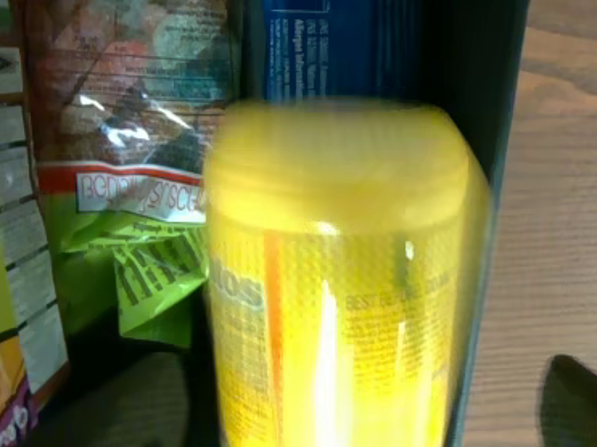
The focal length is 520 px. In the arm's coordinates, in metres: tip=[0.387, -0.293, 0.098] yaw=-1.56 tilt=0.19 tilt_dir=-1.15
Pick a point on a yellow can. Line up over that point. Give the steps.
Yellow can: at (338, 182)
Going straight down, the gripper lands at: (346, 358)
Gap right in the image ≈ 0.000 m
Gap up in the image ≈ 0.034 m
Image right, in the arm's axes = (cos(yaw), sin(yaw)) = (cos(-1.56), sin(-1.56)) = (0.011, -1.000)
Image up, in the arm's axes = (-sin(yaw), cos(yaw)) = (1.000, 0.011)
Move = gap right × image right + gap up × image up = 0.000 × (0.011, -1.000) + 0.034 × (1.000, 0.011) = (0.034, 0.000) m
Target = tip + move = (0.387, -0.293) + (0.034, 0.000) = (0.421, -0.293) m
Length of the move = √(0.034² + 0.000²) = 0.034 m
Lined up before the move (within 0.02 m)? 0.034 ≥ 0.02, so no
